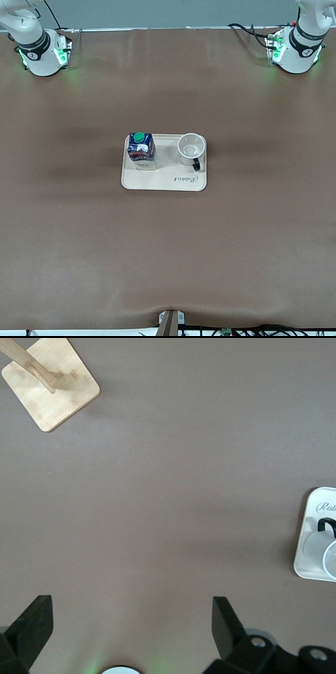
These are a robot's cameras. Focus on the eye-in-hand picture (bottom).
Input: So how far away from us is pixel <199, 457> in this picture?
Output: 626 millimeters.
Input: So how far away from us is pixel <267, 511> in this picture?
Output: 652 millimeters.
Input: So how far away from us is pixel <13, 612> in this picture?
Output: 657 millimeters.
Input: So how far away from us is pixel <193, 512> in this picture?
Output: 643 millimeters.
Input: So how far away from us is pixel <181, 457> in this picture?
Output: 624 millimeters.
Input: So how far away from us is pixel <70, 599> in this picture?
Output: 660 millimeters.
